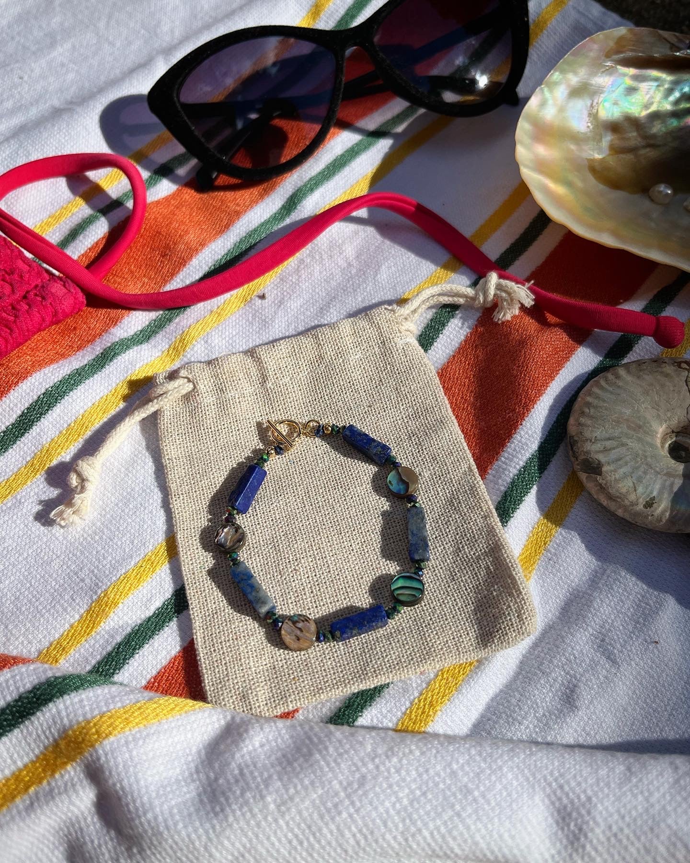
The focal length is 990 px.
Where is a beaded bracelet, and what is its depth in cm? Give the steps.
Location: (400, 583)
Edge pixels: (293, 419), (349, 637)
Span in pixels = √((349 - 293)² + (637 - 419)²) = 225 px
Real span ≈ 7.1 cm
Depth = focal length · real span / span in pixels = 990 · 7.1 / 225 = 31.2 cm
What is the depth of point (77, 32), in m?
0.42
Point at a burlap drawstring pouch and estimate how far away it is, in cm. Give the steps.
Location: (329, 508)
Edge pixels: (288, 339), (371, 684)
Span in pixels = √((371 - 288)² + (684 - 339)²) = 355 px
Real span ≈ 11.6 cm
Depth = focal length · real span / span in pixels = 990 · 11.6 / 355 = 32.3 cm
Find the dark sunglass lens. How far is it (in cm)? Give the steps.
Location: (260, 99)
Edge pixels: (189, 122), (335, 73)
Span in pixels = √((335 - 189)² + (122 - 73)²) = 154 px
Real span ≈ 6.2 cm
Depth = focal length · real span / span in pixels = 990 · 6.2 / 154 = 39.9 cm
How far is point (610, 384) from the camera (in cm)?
33.9
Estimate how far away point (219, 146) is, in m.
0.39
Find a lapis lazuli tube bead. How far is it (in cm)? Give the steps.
Location: (252, 588)
Edge pixels: (235, 564), (268, 611)
Span in pixels = √((268 - 235)² + (611 - 564)²) = 57 px
Real span ≈ 1.8 cm
Depth = focal length · real span / span in pixels = 990 · 1.8 / 57 = 31.3 cm
